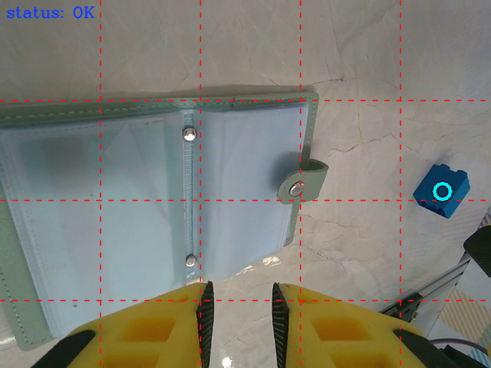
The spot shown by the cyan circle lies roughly 28 cm from the fingertips.
